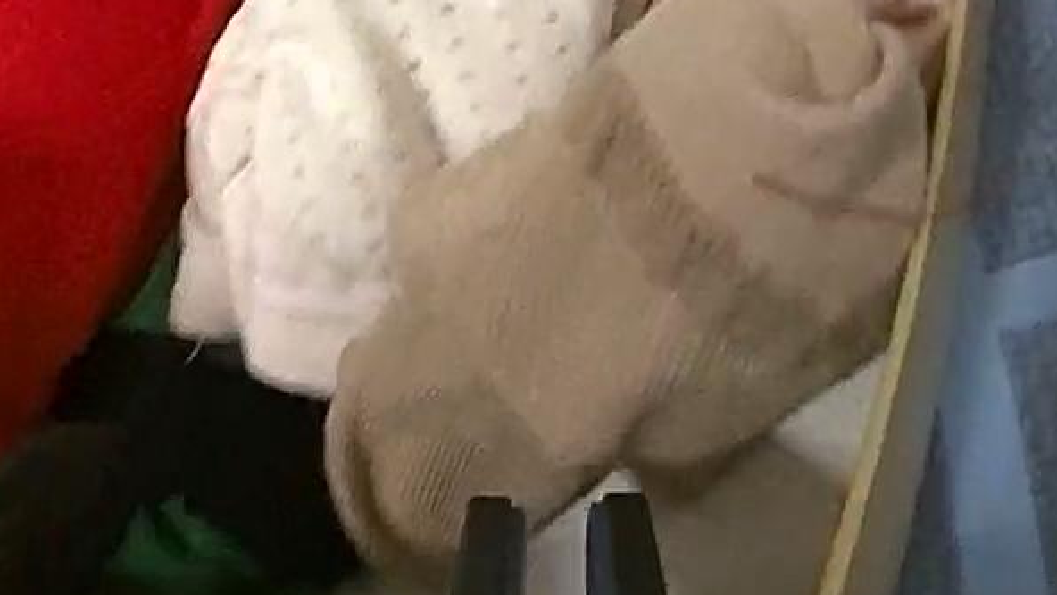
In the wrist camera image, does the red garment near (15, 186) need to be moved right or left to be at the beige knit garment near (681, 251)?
right

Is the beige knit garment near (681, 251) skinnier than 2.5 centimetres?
nope

